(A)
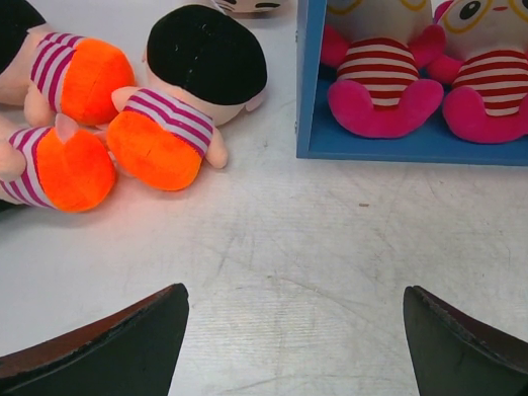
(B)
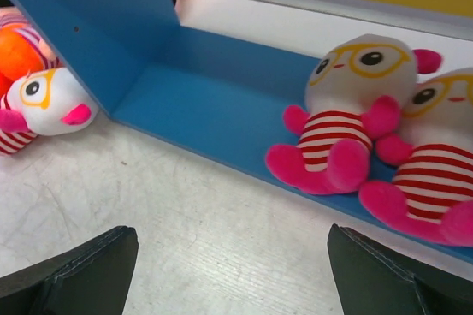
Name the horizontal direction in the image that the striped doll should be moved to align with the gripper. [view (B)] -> Right
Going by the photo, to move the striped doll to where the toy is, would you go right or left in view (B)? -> Right
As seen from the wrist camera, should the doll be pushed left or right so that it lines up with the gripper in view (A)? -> Right
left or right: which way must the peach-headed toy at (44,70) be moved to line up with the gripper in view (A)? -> Right
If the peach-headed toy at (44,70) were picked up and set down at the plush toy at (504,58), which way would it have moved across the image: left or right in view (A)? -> Right
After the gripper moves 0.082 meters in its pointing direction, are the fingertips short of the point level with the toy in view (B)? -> Yes
